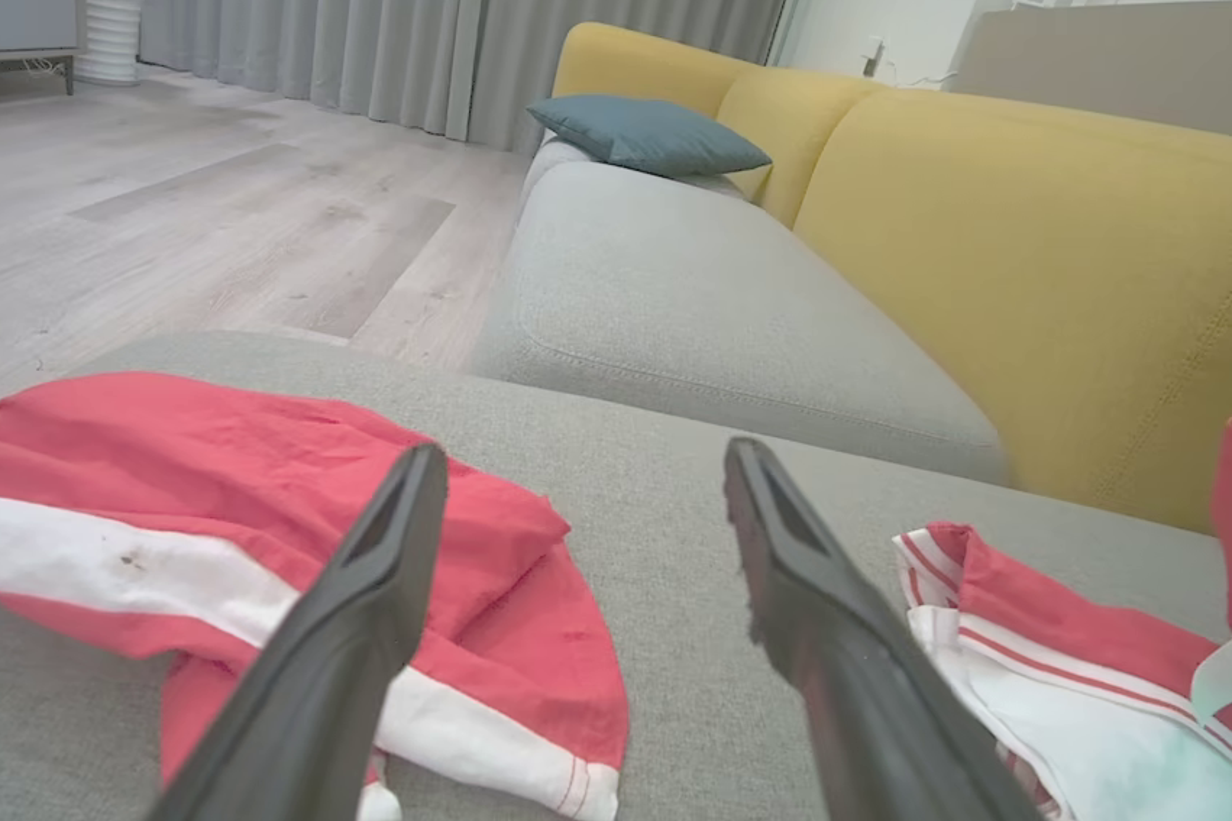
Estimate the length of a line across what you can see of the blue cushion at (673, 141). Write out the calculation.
True span ≈ 65.3 cm
Edges: (529, 107), (769, 165)
Apparent span = √((769 − 529)² + (165 − 107)²) = 247 px
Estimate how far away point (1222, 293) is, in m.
0.60
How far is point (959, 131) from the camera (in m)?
1.08
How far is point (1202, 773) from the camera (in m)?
0.26
